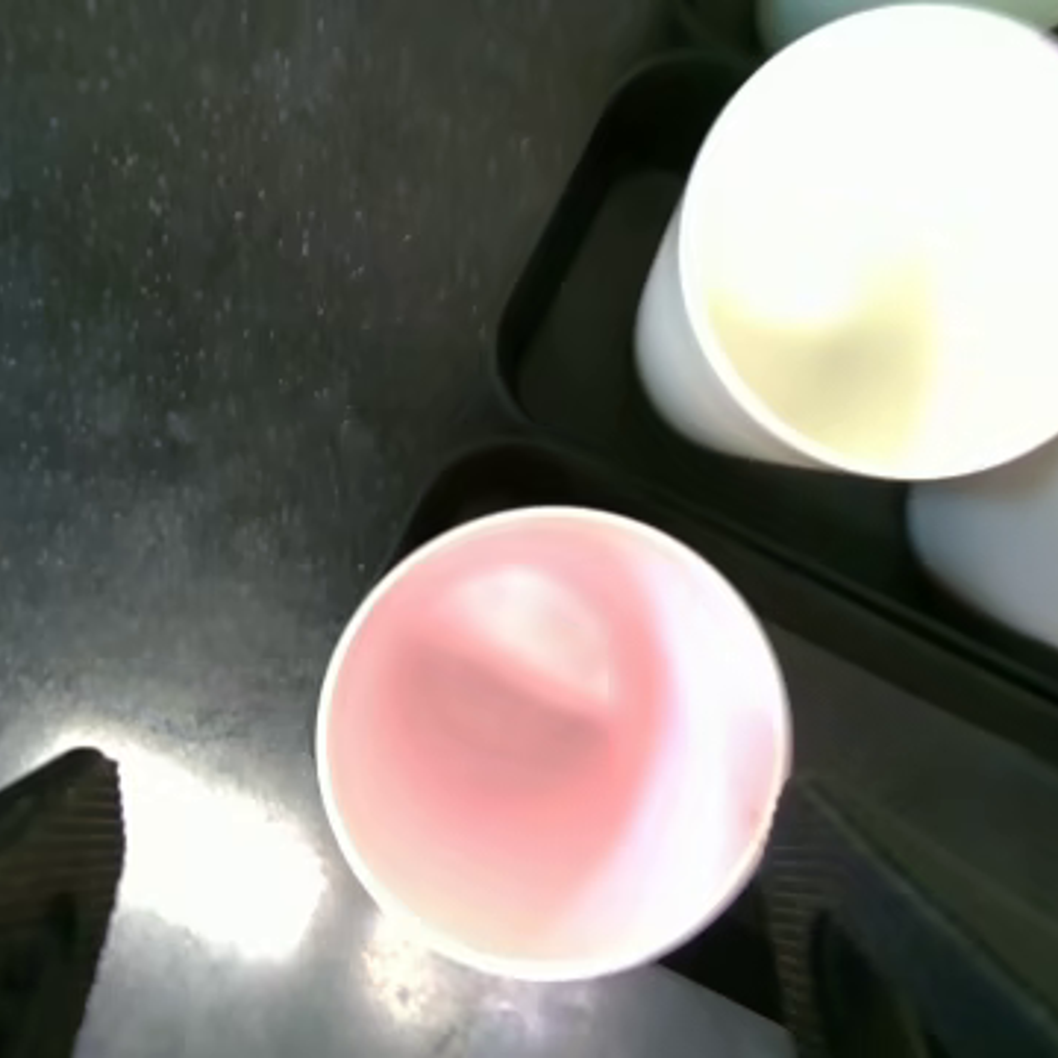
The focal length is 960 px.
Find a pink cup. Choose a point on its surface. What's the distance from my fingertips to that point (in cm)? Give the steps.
Where the fingertips would meet: at (402, 884), depth ≈ 9.6 cm
Pink cup: at (553, 739), depth ≈ 17.9 cm
Forward = object depth - fingertip depth = 17.9 - 9.6 = 8.3 cm
Right of the fingertips ≈ 2.9 cm
Down from the fingertips ≈ 0.3 cm
Straight-line distance = √(forward² + right² + down²) = √(8.3² + 2.9² + 0.3²) = 8.8 cm
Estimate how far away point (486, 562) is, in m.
0.162
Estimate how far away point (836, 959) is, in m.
0.073
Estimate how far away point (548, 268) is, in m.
0.243
